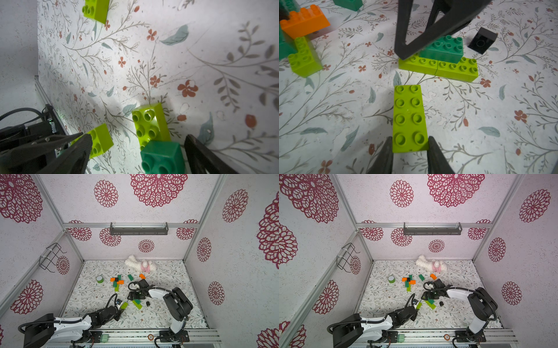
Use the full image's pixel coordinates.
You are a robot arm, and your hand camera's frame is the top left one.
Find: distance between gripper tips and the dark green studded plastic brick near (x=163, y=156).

2.6 centimetres

